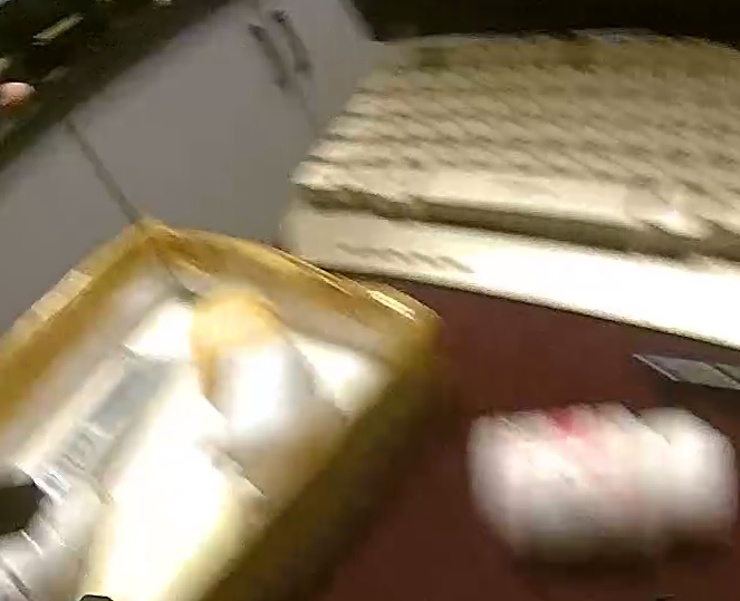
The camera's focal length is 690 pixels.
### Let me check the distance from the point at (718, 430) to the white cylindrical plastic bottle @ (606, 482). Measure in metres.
0.058 metres.

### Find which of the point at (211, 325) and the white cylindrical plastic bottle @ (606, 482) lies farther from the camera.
The point at (211, 325).

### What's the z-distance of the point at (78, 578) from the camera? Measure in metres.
0.227 metres.

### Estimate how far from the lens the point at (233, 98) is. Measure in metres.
1.090 metres.

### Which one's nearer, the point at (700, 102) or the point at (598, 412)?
The point at (598, 412).

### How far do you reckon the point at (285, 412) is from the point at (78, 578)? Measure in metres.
0.108 metres.

